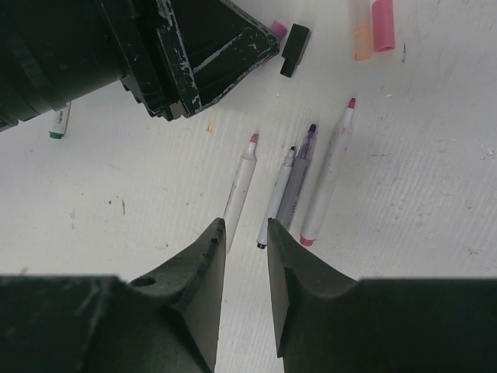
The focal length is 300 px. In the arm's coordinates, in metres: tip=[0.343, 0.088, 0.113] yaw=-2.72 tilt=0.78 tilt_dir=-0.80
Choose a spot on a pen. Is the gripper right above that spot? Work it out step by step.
Pen: pixel (282, 180)
Spot straight below the gripper: (284, 194)
Offset right in the picture ≈ -0.002 m
Offset up in the picture ≈ 0.011 m
Picture right, in the arm's axes = (cos(yaw), sin(yaw)) = (cos(-2.72), sin(-2.72)) = (-0.912, -0.409)
Picture up, in the arm's axes = (-sin(yaw), cos(yaw)) = (0.409, -0.912)
Move = offset right × picture right + offset up × picture up = -0.002 × (-0.912, -0.409) + 0.011 × (0.409, -0.912) = (0.006, -0.009) m
New position = tip + move = (0.343, 0.088) + (0.006, -0.009) = (0.349, 0.079) m
Distance to move = √(0.006² + (-0.009)²) = 0.011 m
Lined up (within 0.02 m)? 0.011 < 0.02, so yes
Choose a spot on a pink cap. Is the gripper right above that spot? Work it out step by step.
Pink cap: pixel (384, 30)
Spot straight below the gripper: (284, 194)
Offset right in the picture ≈ 0.063 m
Offset up in the picture ≈ 0.110 m
Picture right, in the arm's axes = (cos(yaw), sin(yaw)) = (cos(-2.72), sin(-2.72)) = (-0.912, -0.409)
Picture up, in the arm's axes = (-sin(yaw), cos(yaw)) = (0.409, -0.912)
Move = offset right × picture right + offset up × picture up = 0.063 × (-0.912, -0.409) + 0.110 × (0.409, -0.912) = (-0.012, -0.126) m
New position = tip + move = (0.343, 0.088) + (-0.012, -0.126) = (0.331, -0.038) m
Distance to move = √((-0.012)² + (-0.126)²) = 0.127 m
Lined up (within 0.02 m)? 0.127 ≥ 0.02, so no
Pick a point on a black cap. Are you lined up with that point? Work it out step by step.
Black cap: pixel (297, 40)
Spot straight below the gripper: (284, 194)
Offset right in the picture ≈ 0.009 m
Offset up in the picture ≈ 0.108 m
Picture right, in the arm's axes = (cos(yaw), sin(yaw)) = (cos(-2.72), sin(-2.72)) = (-0.912, -0.409)
Picture up, in the arm's axes = (-sin(yaw), cos(yaw)) = (0.409, -0.912)
Move = offset right × picture right + offset up × picture up = 0.009 × (-0.912, -0.409) + 0.108 × (0.409, -0.912) = (0.036, -0.102) m
New position = tip + move = (0.343, 0.088) + (0.036, -0.102) = (0.379, -0.014) m
Distance to move = √(0.036² + (-0.102)²) = 0.108 m
Lined up (within 0.02 m)? 0.108 ≥ 0.02, so no
